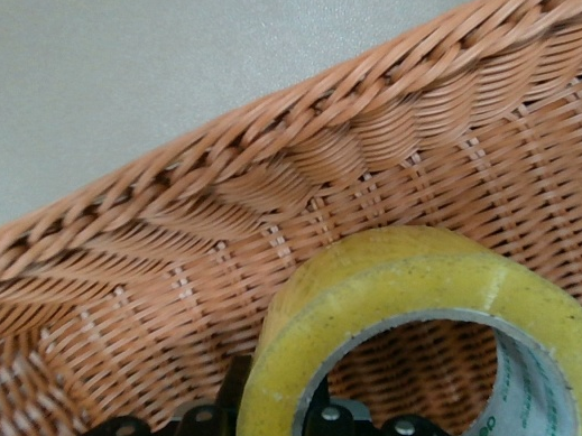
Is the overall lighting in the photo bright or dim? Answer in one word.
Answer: Dim
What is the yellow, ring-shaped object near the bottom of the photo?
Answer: It is a roll of packing tape.
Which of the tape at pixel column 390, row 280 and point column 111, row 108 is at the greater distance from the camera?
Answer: point column 111, row 108
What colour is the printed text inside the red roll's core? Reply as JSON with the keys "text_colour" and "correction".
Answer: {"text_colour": "green", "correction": "The roll is yellow, not red."}
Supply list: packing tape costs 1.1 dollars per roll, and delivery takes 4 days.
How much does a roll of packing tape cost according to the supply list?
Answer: 1.1 dollars per roll
